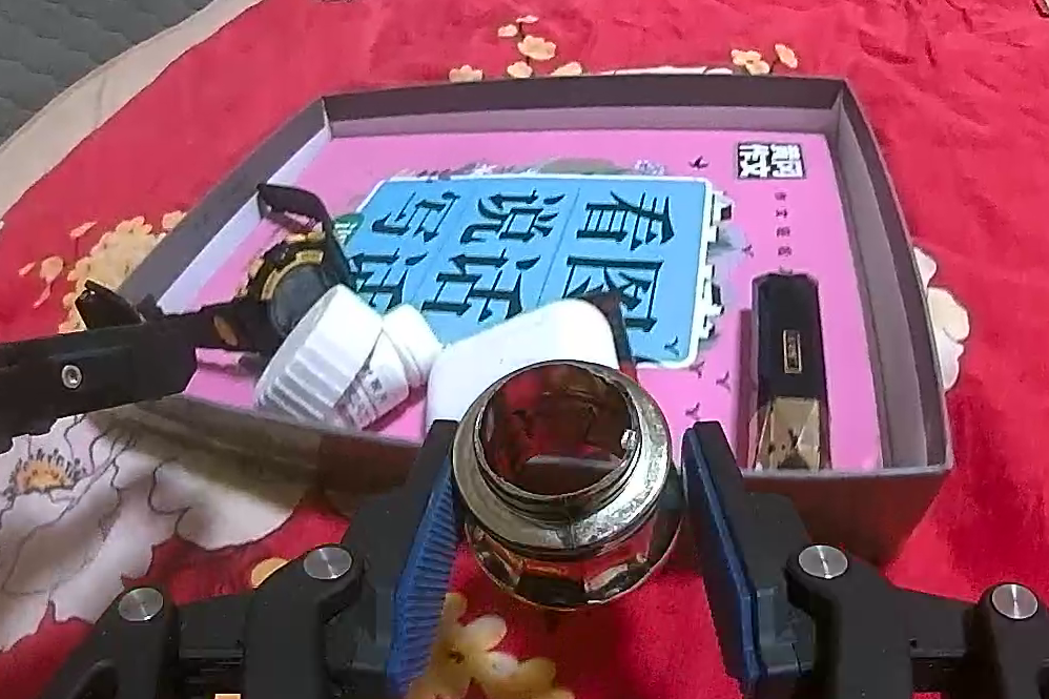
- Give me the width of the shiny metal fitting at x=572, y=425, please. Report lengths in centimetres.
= 3.5
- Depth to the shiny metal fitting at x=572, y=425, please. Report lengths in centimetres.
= 11.9
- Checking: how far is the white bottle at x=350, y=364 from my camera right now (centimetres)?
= 18.1
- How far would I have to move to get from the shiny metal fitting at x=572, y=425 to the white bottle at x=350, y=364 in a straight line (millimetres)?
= 91
